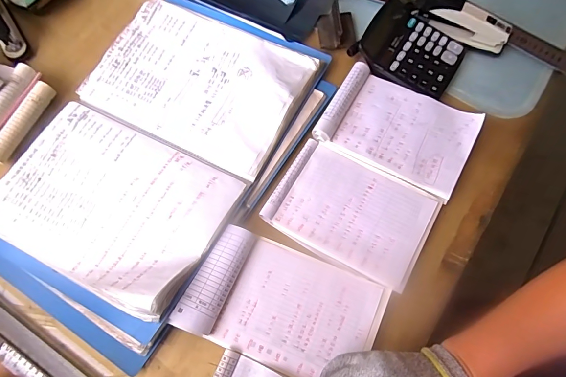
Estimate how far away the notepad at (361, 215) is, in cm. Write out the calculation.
Edge pixels: (281, 179), (421, 248)
Actual span ≈ 20.5 cm
Span in the image = √((421 - 281)² + (248 - 179)²) = 156 px
Focal length ≈ 350 px
Distance = focal length · actual span / span in the image = 350 · 20.5 / 156 = 46.0 cm
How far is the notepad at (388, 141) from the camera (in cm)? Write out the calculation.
Edge pixels: (335, 93), (467, 160)
Actual span ≈ 20.7 cm
Span in the image = √((467 - 335)² + (160 - 93)²) = 148 px
Distance = focal length · actual span / span in the image = 350 · 20.7 / 148 = 49.0 cm
